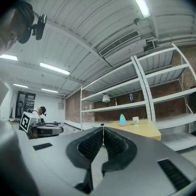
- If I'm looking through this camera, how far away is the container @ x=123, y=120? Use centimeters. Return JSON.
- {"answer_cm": 60.5}
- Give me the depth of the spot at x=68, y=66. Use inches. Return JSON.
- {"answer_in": 85.9}
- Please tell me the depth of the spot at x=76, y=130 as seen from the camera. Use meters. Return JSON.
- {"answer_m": 2.951}
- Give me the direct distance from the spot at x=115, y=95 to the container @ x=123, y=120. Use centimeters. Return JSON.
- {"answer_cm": 124.4}
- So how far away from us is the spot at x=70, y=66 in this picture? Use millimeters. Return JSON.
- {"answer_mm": 2181}
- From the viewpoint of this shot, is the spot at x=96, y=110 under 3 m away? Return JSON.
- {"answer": true}
